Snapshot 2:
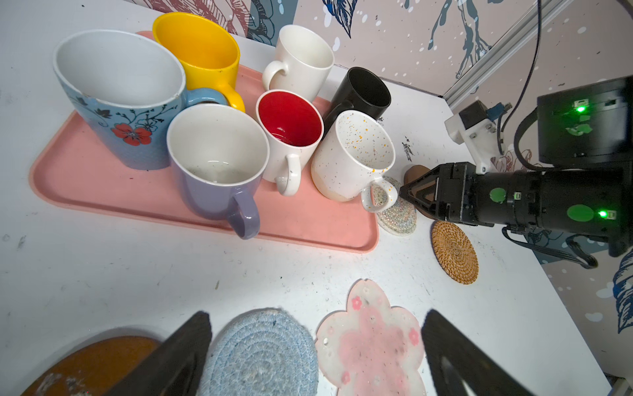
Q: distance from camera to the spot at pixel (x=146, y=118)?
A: I'd estimate 6.9 inches.
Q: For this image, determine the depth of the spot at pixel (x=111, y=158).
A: The spot at pixel (x=111, y=158) sits about 9.4 inches away.
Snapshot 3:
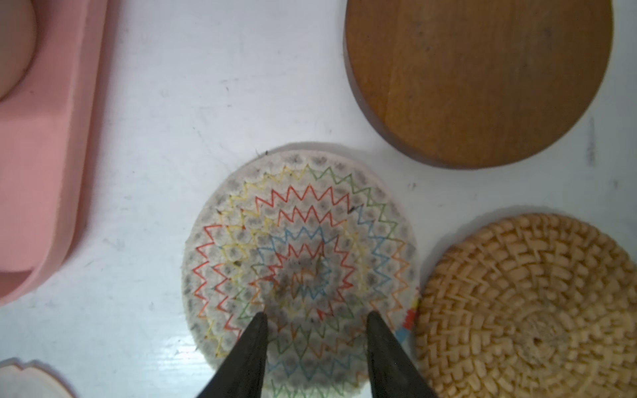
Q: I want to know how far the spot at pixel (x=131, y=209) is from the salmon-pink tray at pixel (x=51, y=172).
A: Best guess: 1.4 inches.
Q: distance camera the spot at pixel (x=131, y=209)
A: Close to 4.0 inches.
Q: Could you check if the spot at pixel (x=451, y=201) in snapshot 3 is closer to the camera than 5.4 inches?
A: Yes.
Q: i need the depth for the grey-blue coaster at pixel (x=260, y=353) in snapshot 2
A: 8.4 inches.
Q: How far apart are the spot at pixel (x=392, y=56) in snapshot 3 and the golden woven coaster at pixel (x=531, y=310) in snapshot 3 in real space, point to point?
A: It comes to 4.7 inches.
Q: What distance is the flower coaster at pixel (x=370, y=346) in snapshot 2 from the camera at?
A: It's roughly 10.4 inches from the lens.
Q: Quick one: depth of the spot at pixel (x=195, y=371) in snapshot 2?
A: Roughly 3.3 inches.
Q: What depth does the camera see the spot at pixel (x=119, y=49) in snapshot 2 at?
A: About 7.6 inches from the camera.
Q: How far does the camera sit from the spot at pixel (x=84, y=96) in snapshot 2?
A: It's 6.0 inches away.
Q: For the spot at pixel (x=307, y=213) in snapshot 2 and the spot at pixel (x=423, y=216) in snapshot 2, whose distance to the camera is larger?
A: I'd go with the spot at pixel (x=423, y=216) in snapshot 2.
